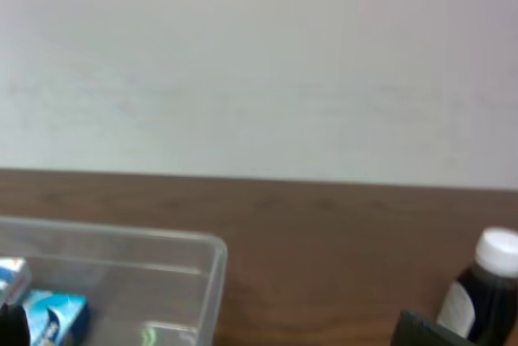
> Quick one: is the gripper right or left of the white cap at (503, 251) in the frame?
left
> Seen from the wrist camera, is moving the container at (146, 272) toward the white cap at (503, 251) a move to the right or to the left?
right
